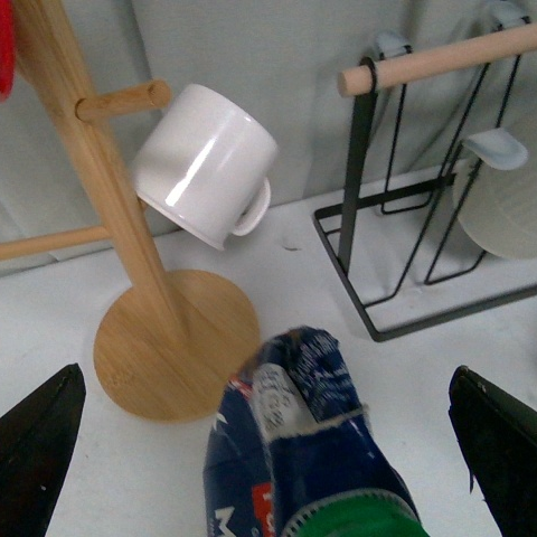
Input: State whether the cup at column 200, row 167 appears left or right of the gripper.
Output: left
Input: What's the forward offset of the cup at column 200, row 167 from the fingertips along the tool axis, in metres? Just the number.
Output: 0.144
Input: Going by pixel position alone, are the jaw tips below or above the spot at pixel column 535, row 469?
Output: above
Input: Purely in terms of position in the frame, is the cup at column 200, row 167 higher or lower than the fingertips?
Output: higher
